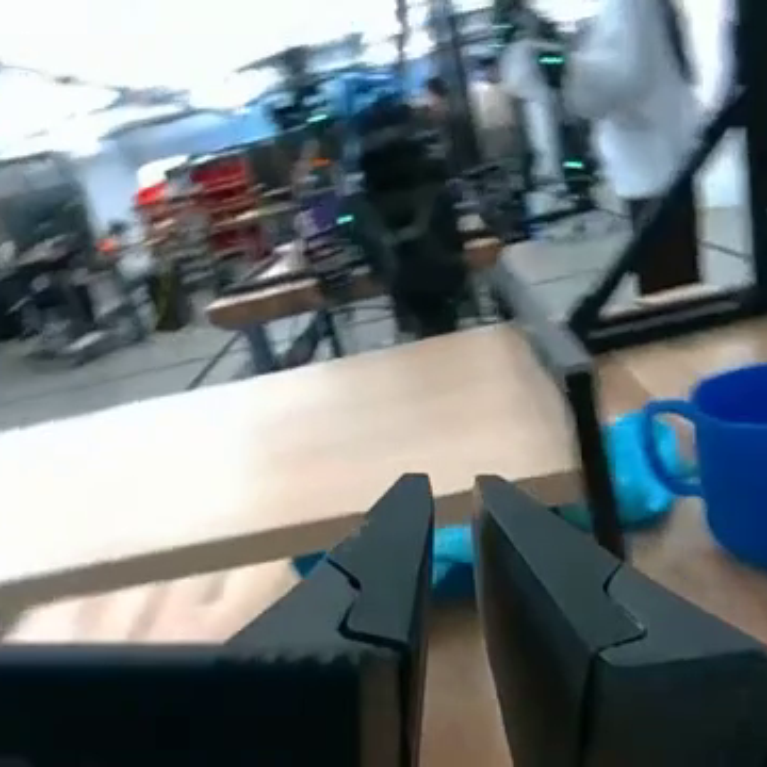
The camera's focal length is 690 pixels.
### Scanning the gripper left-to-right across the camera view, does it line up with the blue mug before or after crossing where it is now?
after

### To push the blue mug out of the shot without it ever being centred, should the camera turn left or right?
left

